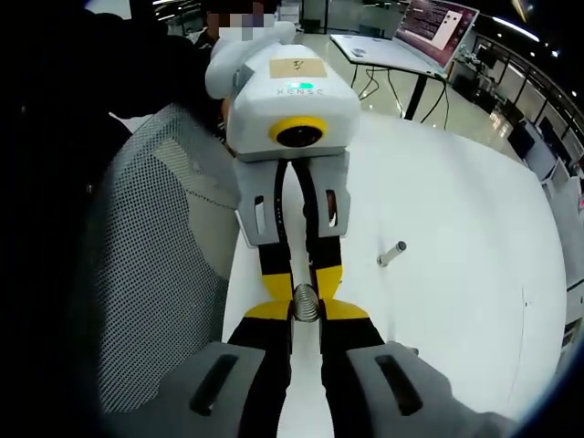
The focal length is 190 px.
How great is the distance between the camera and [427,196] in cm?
28.0

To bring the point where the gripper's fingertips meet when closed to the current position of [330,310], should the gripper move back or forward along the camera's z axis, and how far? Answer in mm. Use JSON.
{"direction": "back", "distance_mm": 32}

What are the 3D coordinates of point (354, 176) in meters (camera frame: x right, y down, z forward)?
(0.091, -0.065, 0.301)

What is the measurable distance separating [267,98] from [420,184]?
0.324m

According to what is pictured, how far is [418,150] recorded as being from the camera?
339 mm

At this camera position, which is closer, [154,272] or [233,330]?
[154,272]

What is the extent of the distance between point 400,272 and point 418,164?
224 millimetres

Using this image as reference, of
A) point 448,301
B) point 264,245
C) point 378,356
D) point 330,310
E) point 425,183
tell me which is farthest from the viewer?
point 425,183

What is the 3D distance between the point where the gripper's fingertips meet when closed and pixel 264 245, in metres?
0.051

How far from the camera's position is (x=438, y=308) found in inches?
7.45

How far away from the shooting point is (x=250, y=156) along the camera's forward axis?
0.112m

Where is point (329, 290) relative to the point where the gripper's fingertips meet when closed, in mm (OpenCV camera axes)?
(20, -6, 12)

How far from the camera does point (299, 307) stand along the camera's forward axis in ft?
0.369

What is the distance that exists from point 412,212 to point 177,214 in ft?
1.087

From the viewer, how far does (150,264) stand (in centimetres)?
15.5

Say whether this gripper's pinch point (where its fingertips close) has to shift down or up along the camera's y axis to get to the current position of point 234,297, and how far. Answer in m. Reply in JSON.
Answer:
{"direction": "down", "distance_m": 0.039}

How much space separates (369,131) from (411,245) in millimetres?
253

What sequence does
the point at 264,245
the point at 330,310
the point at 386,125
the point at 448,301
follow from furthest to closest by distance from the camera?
the point at 386,125 → the point at 448,301 → the point at 264,245 → the point at 330,310

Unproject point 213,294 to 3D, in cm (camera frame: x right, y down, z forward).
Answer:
(-11.8, 10.8, 23.6)

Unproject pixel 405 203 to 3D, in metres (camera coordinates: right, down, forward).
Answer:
(0.170, -0.020, 0.273)

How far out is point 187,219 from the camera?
216 millimetres

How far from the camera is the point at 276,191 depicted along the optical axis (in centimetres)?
13.3

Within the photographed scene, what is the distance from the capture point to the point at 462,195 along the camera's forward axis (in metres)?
0.280

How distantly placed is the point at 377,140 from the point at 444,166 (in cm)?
16.4

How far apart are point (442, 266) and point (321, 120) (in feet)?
0.892

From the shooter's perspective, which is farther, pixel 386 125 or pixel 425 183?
pixel 386 125
